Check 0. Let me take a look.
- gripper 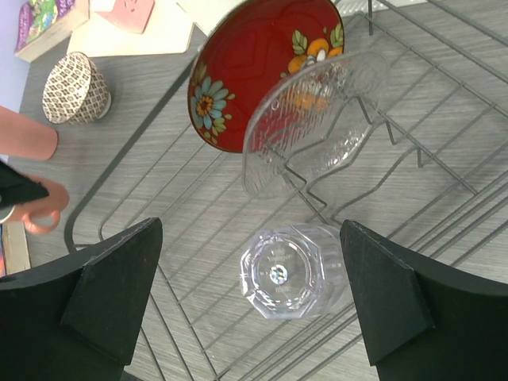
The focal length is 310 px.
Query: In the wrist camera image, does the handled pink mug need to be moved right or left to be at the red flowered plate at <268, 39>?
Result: right
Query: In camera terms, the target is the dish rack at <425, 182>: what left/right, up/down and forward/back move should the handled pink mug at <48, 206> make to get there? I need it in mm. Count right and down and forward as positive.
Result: [441, -30, -143]
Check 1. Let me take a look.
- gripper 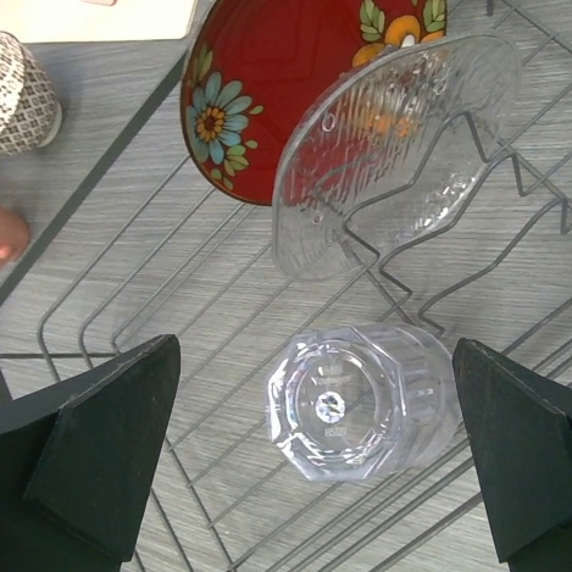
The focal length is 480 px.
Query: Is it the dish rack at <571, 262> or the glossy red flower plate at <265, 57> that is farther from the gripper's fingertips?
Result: dish rack
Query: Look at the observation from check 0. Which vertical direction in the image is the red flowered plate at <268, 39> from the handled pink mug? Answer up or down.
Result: up
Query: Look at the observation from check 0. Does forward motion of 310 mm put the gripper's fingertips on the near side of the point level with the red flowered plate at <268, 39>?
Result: No
